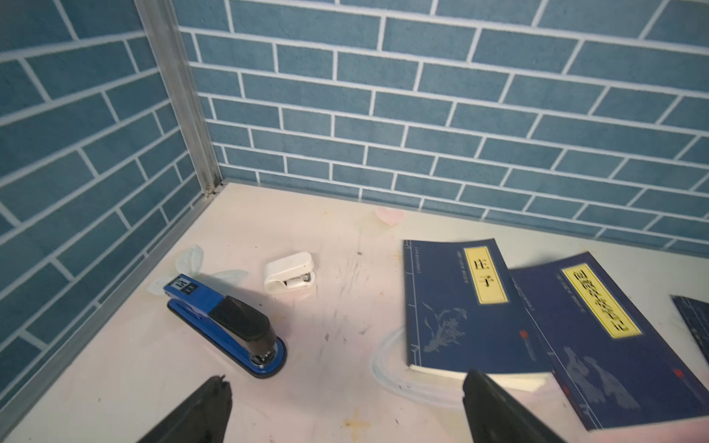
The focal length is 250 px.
<question>fingertips to the dark blue book seen at (x=469, y=322), forward component along the gripper's pointing direction only? Round it. Tell me briefly.</question>
<answer>0.15m more.</answer>
<question>What's the left-right separation from the fingertips to the dark blue book seen at (x=469, y=322)? Round it. Tell me briefly.</question>
<answer>0.14m to the right, roughly.</answer>
<question>Does aligning the hand with the small white stapler seen at (x=289, y=274) involve moving right? Answer yes or no.</question>
<answer>no</answer>
<question>Range to the small white stapler seen at (x=289, y=274)? Round it. Tell me briefly.</question>
<answer>I'd estimate 0.30m.</answer>
